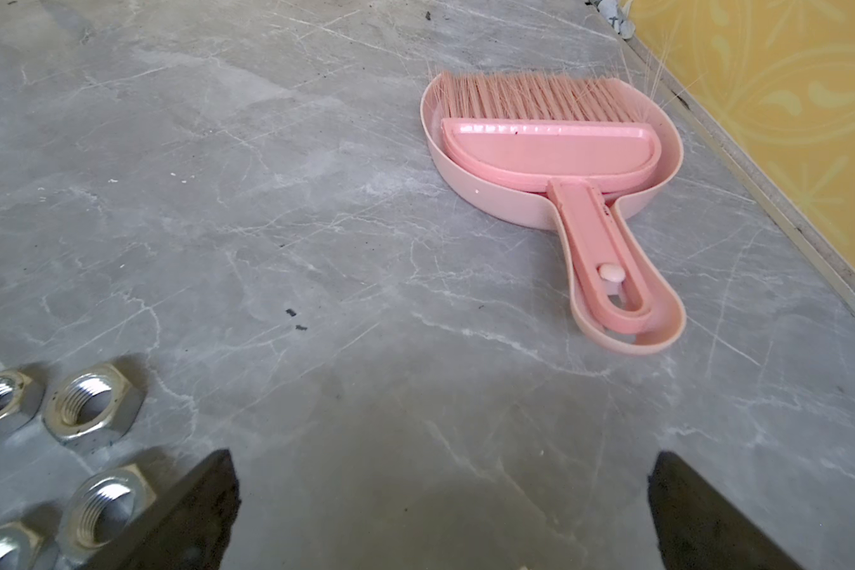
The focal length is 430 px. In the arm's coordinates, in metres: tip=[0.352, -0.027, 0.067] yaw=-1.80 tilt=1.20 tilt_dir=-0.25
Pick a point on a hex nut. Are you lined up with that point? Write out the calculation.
Hex nut: at (2, 403)
Where the gripper would land if lowered straight down: (426, 528)
Offset right in the picture ≈ -0.154 m
Offset up in the picture ≈ 0.032 m
Picture right, in the arm's axes = (cos(yaw), sin(yaw)) = (cos(-1.80), sin(-1.80)) = (-0.227, -0.974)
Picture up, in the arm's axes = (-sin(yaw), cos(yaw)) = (0.974, -0.227)
Move = offset right × picture right + offset up × picture up = -0.154 × (-0.227, -0.974) + 0.032 × (0.974, -0.227) = (0.066, 0.143) m
Target = tip + move = (0.352, -0.027) + (0.066, 0.143) = (0.418, 0.116) m
Length of the move = √(0.066² + 0.143²) = 0.157 m
Lined up (within 0.02 m)? 0.157 ≥ 0.02, so no
